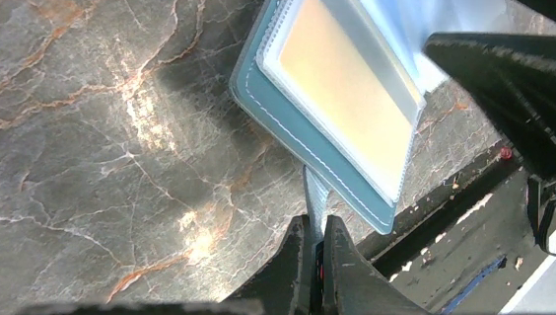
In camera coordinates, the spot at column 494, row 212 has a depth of 11.6in.
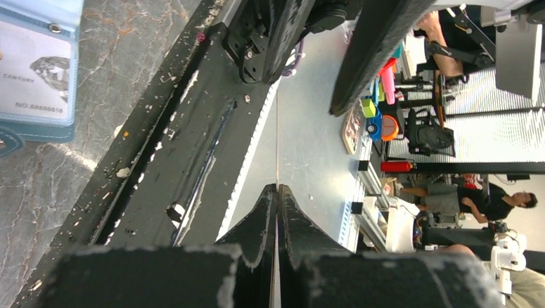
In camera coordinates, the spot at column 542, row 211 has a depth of 134.0in.
